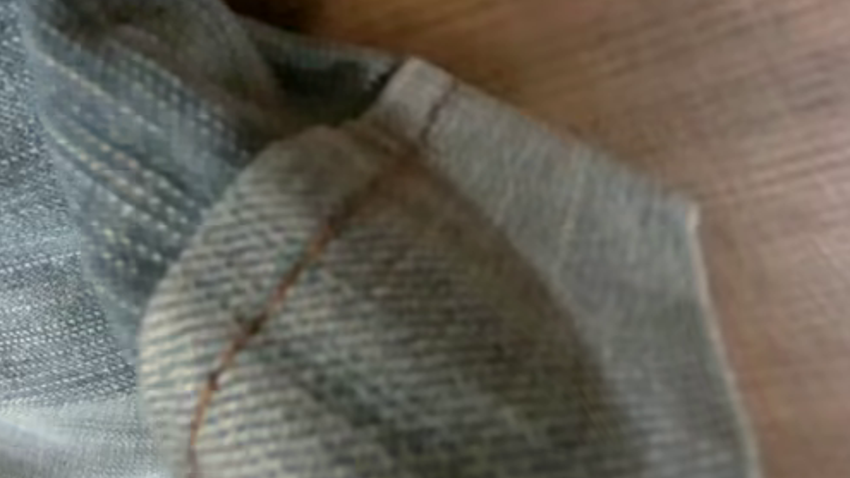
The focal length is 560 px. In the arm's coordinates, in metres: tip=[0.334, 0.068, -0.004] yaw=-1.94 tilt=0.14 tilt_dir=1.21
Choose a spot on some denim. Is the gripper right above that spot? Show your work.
Denim: at (112, 164)
Spot straight below the gripper: (351, 394)
Offset right in the image ≈ -0.028 m
Offset up in the image ≈ 0.047 m
Image right, in the arm's axes = (cos(yaw), sin(yaw)) = (cos(-1.94), sin(-1.94)) = (-0.361, -0.933)
Image up, in the arm's axes = (-sin(yaw), cos(yaw)) = (0.933, -0.361)
Move = offset right · image right + offset up · image up = -0.028 · (-0.361, -0.933) + 0.047 · (0.933, -0.361) = (0.054, 0.009) m
New position = tip + move = (0.334, 0.068) + (0.054, 0.009) = (0.388, 0.077) m
Length of the move = √(0.054² + 0.009²) = 0.055 m
Lined up (within 0.02 m)? 0.055 ≥ 0.02, so no
